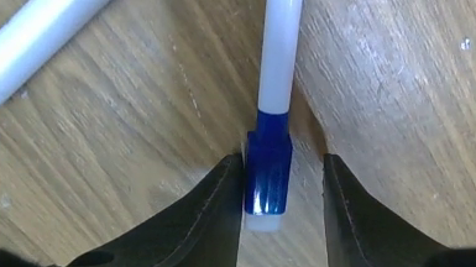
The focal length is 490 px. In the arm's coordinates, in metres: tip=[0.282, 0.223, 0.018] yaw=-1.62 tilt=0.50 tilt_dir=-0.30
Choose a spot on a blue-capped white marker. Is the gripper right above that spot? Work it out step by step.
Blue-capped white marker: pixel (268, 153)
Going straight down, the gripper lands at: (281, 165)
Offset right in the image ≈ -0.004 m
Offset up in the image ≈ 0.009 m
Image right, in the arm's axes = (cos(yaw), sin(yaw)) = (cos(-1.62), sin(-1.62)) = (-0.049, -0.999)
Image up, in the arm's axes = (-sin(yaw), cos(yaw)) = (0.999, -0.049)
Move = offset right · image right + offset up · image up = -0.004 · (-0.049, -0.999) + 0.009 · (0.999, -0.049) = (0.009, 0.004) m
New position = tip + move = (0.282, 0.223) + (0.009, 0.004) = (0.291, 0.227) m
Distance to move = √(0.009² + 0.004²) = 0.010 m
Lined up (within 0.02 m)? 0.010 < 0.02, so yes
